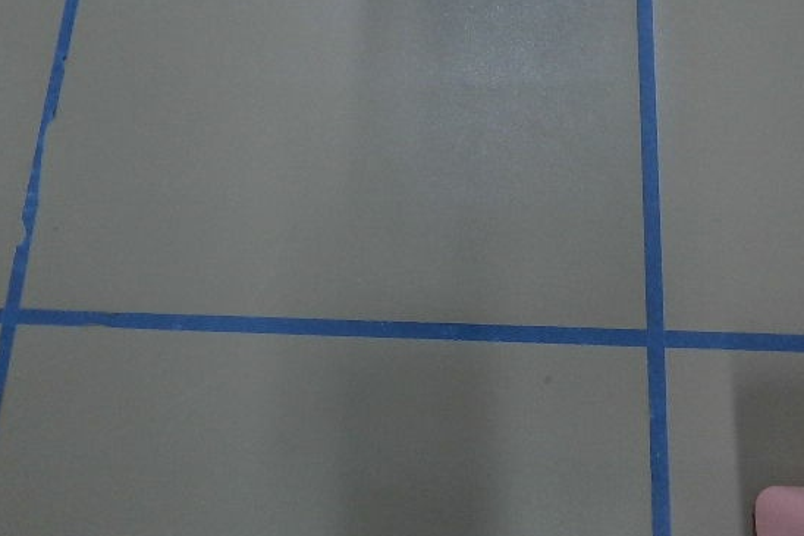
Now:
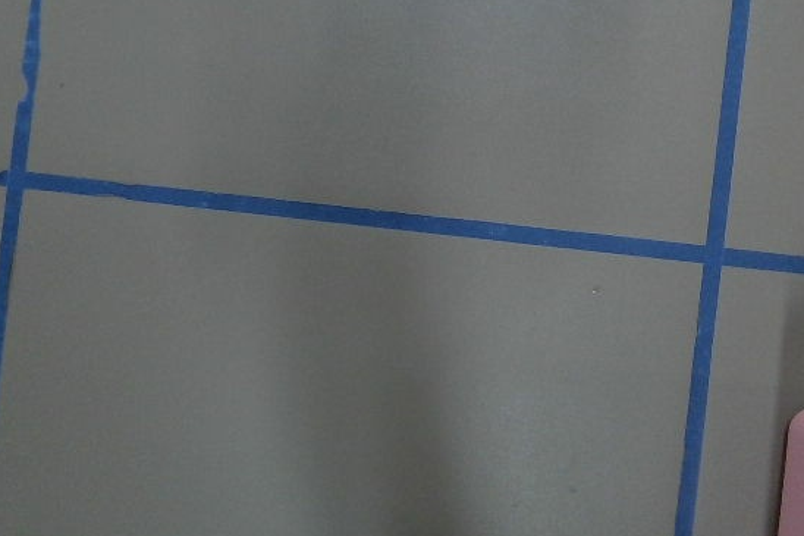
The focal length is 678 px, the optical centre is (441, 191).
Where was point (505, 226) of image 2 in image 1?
[457, 326]
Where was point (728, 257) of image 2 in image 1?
[669, 339]
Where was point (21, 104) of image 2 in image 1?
[19, 248]
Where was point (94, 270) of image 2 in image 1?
[77, 397]
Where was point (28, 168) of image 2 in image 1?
[22, 305]
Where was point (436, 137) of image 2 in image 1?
[389, 248]
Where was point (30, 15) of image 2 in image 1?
[32, 170]
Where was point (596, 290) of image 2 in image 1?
[548, 380]
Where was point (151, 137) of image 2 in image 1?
[133, 268]
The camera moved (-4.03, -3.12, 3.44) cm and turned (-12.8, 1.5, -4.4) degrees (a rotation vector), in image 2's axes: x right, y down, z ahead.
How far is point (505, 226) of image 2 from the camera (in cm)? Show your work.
In image 1: (457, 326)
Lens distortion: small
With the camera's turn undone = (457, 326) rotated by (12.8, -1.5, 4.4) degrees = (435, 173)
Disparity in x = 435 - 505 = -70 px
Pixels from centre = 435 - 441 = -6 px
Depth = (focal length * move right - pixels from centre * move ahead) / disparity = (678 * (-4.03) - (-6) * 3.44) / (-70) = (-2732.34 - (-20.64)) / (-70) = -2711.7 / (-70) = 38.7 cm
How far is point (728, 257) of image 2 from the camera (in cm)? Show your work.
In image 1: (669, 339)
Lens distortion: small
With the camera's turn undone = (669, 339) rotated by (12.8, -1.5, 4.4) degrees = (638, 201)
Disparity in x = 638 - 728 = -90 px
Pixels from centre = 638 - 441 = 197 px
Depth = (focal length * move right - pixels from centre * move ahead) / disparity = (678 * (-4.03) - 197 * 3.44) / (-90) = (-2732.34 - 677.68) / (-90) = -3410.02 / (-90) = 37.9 cm
